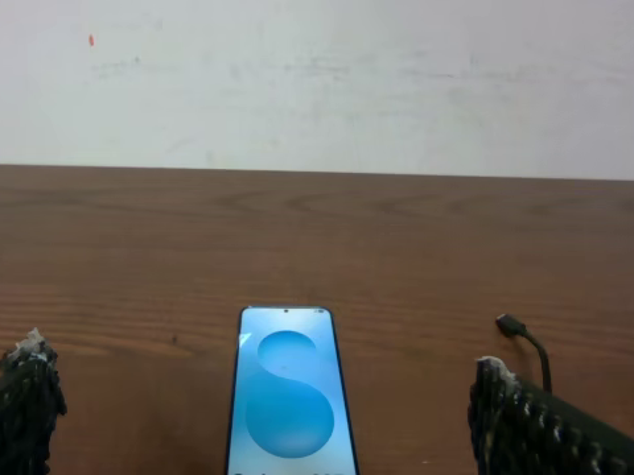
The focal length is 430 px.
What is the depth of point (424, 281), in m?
0.407
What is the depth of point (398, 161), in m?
0.622
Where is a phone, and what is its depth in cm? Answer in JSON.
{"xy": [289, 436], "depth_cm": 25.7}
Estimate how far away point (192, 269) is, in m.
0.413
